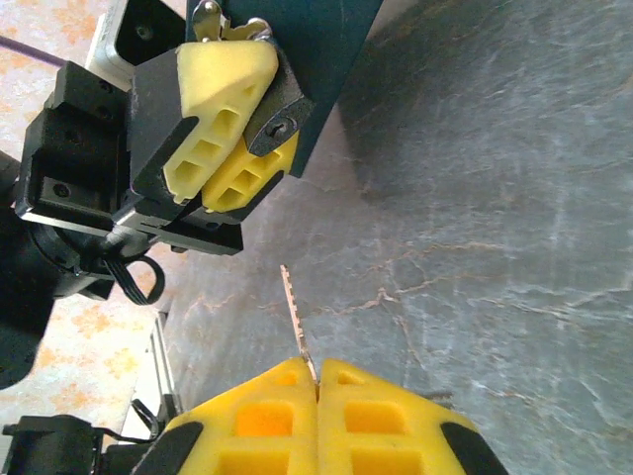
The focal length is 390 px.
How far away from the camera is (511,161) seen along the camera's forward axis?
0.493 ft

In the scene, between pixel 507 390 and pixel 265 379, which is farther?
pixel 507 390

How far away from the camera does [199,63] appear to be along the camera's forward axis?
0.461ft

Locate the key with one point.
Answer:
(292, 305)

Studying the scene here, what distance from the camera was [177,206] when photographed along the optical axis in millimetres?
159

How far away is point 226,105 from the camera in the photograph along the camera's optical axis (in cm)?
13.8

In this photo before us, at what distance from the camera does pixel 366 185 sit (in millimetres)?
230

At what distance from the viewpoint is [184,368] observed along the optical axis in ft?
1.500

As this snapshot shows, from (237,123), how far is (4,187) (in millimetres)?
137

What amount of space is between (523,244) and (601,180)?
0.102 feet

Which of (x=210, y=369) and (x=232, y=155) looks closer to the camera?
(x=232, y=155)

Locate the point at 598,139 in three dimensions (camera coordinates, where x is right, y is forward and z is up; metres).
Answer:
(0.091, 0.125, 0.031)

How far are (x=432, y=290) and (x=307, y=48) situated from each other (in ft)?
0.379

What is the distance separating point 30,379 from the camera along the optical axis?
59.9 cm

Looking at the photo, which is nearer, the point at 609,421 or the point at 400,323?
the point at 609,421

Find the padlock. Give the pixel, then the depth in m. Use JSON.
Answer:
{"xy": [226, 20], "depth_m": 0.165}

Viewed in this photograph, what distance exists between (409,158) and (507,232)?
74 mm

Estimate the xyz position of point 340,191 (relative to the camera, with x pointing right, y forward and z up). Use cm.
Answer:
(1.3, 25.3, 2.8)

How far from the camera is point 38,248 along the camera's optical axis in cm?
19.6
